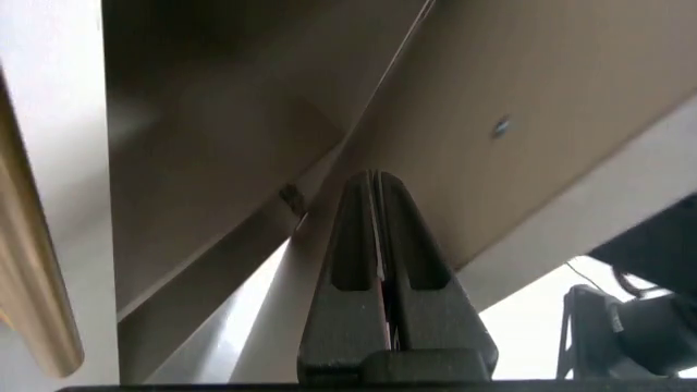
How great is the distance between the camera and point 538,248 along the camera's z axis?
0.103m
